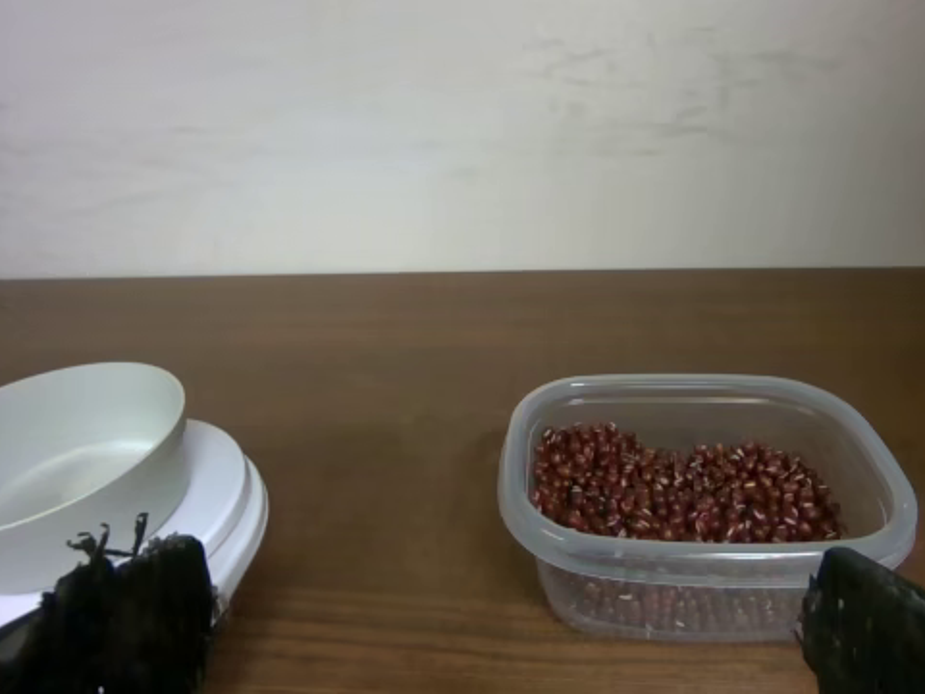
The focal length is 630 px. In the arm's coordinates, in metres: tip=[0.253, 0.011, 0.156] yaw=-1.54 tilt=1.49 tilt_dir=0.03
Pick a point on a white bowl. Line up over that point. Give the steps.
White bowl: at (49, 459)
Spot straight below the gripper: below the picture
Error right in the picture ~ -0.247 m
Error up in the picture ~ 0.181 m
Picture right, in the arm's axes = (cos(yaw), sin(yaw)) = (cos(-1.54), sin(-1.54)) = (0.031, -1.000)
Picture up, in the arm's axes = (-sin(yaw), cos(yaw)) = (1.000, 0.031)
Move = error right * picture right + error up * picture up = -0.247 * (0.031, -1.000) + 0.181 * (1.000, 0.031) = (0.173, 0.253) m
New position = tip + move = (0.253, 0.011) + (0.173, 0.253) = (0.426, 0.264) m
Distance to move = sqrt(0.173**2 + 0.253**2) = 0.306 m
Lined up to begin with (within 0.02 m)? 0.306 >= 0.02, so no
